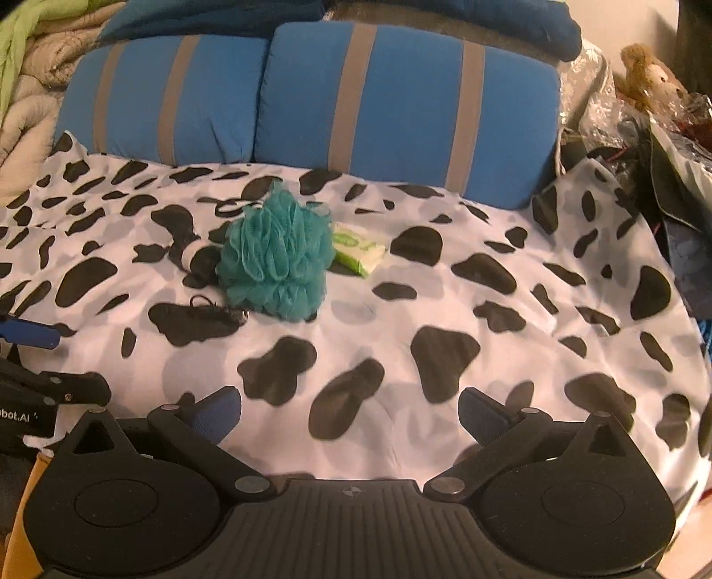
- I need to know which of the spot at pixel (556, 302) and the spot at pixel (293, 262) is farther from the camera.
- the spot at pixel (556, 302)
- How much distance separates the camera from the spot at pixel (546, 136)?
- around 48.8cm
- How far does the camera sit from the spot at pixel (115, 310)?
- around 30.2cm
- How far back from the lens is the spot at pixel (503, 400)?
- around 28.2cm
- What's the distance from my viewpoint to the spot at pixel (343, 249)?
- around 41.2cm
